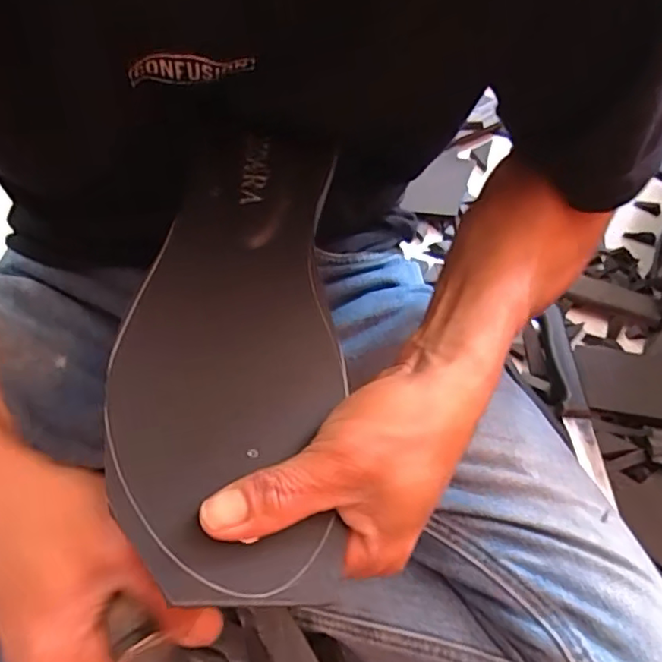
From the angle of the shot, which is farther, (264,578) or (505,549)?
(505,549)

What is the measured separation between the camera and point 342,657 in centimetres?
37.6

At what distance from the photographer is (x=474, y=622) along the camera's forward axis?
1.119 ft

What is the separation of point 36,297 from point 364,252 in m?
0.243

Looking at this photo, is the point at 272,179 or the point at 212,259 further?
the point at 272,179

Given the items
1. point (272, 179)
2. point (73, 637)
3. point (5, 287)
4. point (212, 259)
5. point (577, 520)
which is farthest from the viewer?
point (5, 287)

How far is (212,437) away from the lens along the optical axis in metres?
0.241

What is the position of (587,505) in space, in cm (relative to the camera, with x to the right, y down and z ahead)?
(15.5, 10.5, 35.2)

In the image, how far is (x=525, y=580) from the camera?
0.323 m

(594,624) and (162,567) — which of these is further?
(594,624)

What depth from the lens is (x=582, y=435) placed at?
19.20 inches

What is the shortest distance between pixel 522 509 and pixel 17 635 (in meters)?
0.262

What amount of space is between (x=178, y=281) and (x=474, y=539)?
0.733 ft

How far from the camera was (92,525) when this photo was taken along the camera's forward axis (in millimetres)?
228

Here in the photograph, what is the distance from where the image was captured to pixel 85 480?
0.237 metres

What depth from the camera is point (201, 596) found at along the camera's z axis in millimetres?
212

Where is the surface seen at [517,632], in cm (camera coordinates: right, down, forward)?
(10.1, 16.3, 31.8)

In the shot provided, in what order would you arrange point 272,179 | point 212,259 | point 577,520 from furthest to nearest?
point 577,520, point 272,179, point 212,259

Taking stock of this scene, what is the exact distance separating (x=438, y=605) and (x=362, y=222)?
26.6 cm

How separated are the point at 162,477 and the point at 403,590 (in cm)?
19.4

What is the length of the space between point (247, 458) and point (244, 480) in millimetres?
17

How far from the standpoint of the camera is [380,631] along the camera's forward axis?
0.349 m

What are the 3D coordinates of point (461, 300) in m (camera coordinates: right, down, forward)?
(0.063, -0.015, 0.285)
